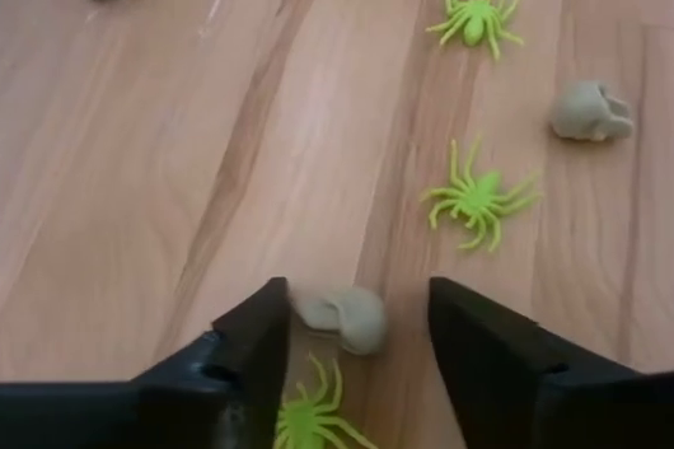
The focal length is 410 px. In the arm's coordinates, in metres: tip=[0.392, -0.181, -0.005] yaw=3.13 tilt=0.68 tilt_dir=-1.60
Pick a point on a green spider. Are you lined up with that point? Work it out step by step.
Green spider: pixel (312, 422)
Where the gripper would land, going straight down: (350, 300)
Gap right in the picture ~ -0.011 m
Gap up in the picture ~ -0.030 m
Picture right, in the arm's axes = (cos(yaw), sin(yaw)) = (cos(3.13), sin(3.13)) = (-1.000, 0.012)
Picture up, in the arm's axes = (-sin(yaw), cos(yaw)) = (-0.012, -1.000)
Move = gap right * picture right + gap up * picture up = -0.011 * (-1.000, 0.012) + (-0.030) * (-0.012, -1.000) = (0.011, 0.030) m
New position = tip + move = (0.392, -0.181) + (0.011, 0.030) = (0.403, -0.151) m
Distance to move = sqrt(0.011**2 + 0.030**2) = 0.032 m
Lined up (within 0.02 m)? 0.032 >= 0.02, so no
